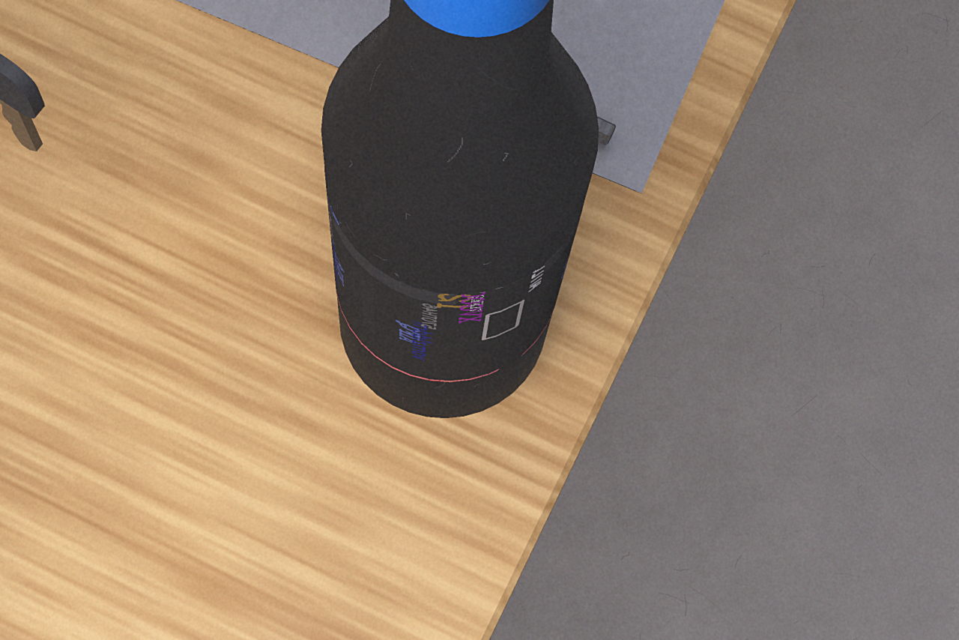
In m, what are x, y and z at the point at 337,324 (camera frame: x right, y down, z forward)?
(-0.041, 0.001, 0.521)

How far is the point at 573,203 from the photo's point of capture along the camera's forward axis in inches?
15.21

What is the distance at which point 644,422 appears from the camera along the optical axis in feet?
4.29

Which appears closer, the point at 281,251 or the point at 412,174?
the point at 412,174

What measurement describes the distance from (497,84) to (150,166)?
0.728 ft

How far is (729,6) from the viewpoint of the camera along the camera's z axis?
1.826ft

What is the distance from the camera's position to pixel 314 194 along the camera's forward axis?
20.96 inches

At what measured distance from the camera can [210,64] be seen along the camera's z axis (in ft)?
1.78

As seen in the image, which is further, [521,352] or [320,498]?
[320,498]

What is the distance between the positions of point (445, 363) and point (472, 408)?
0.172 ft

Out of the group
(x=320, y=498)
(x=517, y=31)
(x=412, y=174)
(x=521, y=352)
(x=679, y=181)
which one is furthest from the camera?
(x=679, y=181)

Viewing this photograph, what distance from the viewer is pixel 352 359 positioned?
50.9 cm

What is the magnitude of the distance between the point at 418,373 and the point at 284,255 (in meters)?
0.07

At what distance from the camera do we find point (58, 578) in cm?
49.6

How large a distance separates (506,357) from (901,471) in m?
0.89

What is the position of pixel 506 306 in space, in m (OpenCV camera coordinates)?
(0.006, -0.003, 0.422)

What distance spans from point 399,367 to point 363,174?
0.352 feet

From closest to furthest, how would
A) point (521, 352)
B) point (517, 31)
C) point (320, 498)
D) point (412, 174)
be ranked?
point (517, 31) → point (412, 174) → point (521, 352) → point (320, 498)

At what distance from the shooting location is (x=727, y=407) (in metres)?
1.31

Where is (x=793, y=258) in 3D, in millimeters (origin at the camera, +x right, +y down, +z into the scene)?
(234, -45, 1350)

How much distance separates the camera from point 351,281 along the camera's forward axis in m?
0.44

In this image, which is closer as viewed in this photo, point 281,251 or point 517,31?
point 517,31

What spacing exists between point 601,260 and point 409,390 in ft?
0.25
